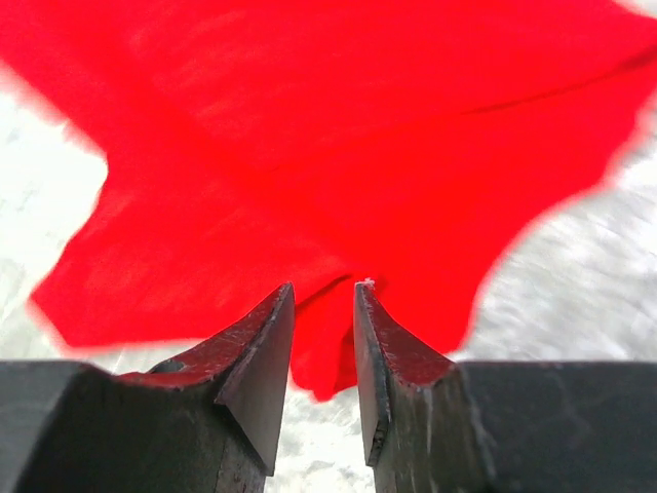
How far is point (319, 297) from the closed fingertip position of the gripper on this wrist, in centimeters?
9.4

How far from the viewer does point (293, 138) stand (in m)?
0.25

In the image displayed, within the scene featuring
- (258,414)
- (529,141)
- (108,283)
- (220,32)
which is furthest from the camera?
(108,283)

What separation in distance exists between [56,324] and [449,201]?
0.925ft

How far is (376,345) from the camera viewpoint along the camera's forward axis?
0.294 feet

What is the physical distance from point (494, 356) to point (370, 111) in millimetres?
168

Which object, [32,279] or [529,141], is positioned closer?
[529,141]

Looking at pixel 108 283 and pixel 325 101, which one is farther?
pixel 108 283

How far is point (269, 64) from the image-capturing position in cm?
24.7

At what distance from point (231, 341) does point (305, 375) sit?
6.05 inches

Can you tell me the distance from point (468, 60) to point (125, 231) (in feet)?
0.80

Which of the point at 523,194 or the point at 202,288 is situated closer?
the point at 523,194

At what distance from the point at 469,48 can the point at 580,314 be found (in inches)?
6.68

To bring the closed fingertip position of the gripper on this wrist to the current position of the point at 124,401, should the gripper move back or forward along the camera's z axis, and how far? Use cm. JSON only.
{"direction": "back", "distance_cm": 11.0}

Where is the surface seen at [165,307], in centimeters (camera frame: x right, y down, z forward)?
(-11.4, 4.2, 26.9)

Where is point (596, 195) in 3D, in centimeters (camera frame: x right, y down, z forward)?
(15.3, -2.9, 23.5)

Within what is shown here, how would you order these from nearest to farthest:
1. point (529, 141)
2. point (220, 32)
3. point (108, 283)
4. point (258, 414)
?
1. point (258, 414)
2. point (529, 141)
3. point (220, 32)
4. point (108, 283)

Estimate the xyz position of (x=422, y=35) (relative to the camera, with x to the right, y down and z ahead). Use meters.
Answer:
(0.050, -0.122, 0.234)

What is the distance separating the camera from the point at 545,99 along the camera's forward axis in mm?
225

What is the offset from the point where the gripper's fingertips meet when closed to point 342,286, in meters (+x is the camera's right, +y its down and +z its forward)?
(0.009, 0.006, 0.091)

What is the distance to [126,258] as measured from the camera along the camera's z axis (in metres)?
0.27

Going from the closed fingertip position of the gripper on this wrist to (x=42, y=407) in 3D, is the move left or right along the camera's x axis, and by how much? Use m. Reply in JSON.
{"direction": "left", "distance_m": 0.018}

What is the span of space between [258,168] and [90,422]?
0.23 m

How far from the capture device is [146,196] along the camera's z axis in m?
0.27

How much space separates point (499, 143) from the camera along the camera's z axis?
0.761ft

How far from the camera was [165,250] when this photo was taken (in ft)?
0.88

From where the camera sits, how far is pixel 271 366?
100 mm
